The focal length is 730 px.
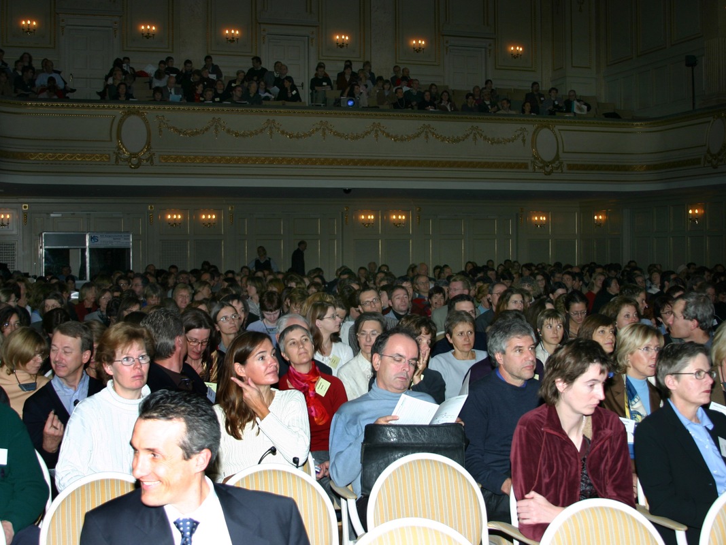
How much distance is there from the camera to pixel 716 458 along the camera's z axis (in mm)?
3334

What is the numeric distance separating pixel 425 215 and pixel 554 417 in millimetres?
16012

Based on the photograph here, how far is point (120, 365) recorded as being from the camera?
3310mm

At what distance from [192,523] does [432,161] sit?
13511 mm

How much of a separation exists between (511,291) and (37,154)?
991cm

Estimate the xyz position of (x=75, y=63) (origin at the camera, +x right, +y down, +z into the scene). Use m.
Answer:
(-7.08, -5.13, 18.09)

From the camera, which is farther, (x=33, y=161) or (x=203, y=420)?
(x=33, y=161)

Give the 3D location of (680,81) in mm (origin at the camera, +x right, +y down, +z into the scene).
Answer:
(7611, -4571, 17583)

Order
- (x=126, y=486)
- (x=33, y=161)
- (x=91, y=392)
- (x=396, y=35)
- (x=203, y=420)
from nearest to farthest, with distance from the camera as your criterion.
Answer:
1. (x=203, y=420)
2. (x=126, y=486)
3. (x=91, y=392)
4. (x=33, y=161)
5. (x=396, y=35)

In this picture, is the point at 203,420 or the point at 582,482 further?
the point at 582,482

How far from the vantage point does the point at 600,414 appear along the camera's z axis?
3.16 metres

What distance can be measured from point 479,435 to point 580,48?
1849 cm

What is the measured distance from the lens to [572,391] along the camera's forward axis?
3.07 meters

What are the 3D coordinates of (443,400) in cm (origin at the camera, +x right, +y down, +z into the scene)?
(52, 83, 480)

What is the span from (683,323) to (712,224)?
11.5m

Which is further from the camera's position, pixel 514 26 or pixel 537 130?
pixel 514 26

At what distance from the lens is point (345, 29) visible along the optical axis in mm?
19501

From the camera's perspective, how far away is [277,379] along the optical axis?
364 centimetres

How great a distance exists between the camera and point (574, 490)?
9.96ft

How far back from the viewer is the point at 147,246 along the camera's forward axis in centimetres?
1727

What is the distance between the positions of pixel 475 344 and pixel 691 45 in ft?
46.6

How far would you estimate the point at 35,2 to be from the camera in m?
17.7

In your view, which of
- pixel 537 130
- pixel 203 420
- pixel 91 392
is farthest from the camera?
pixel 537 130
